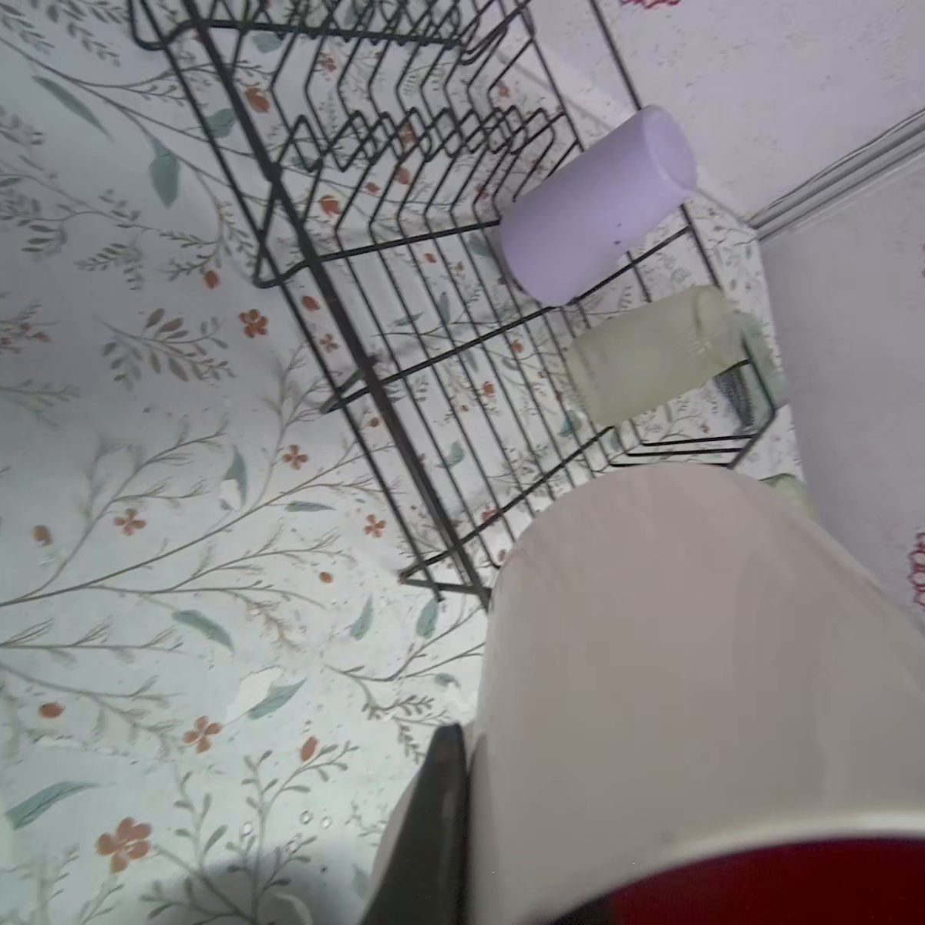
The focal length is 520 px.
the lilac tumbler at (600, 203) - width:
71 mm
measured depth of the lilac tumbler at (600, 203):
355 mm
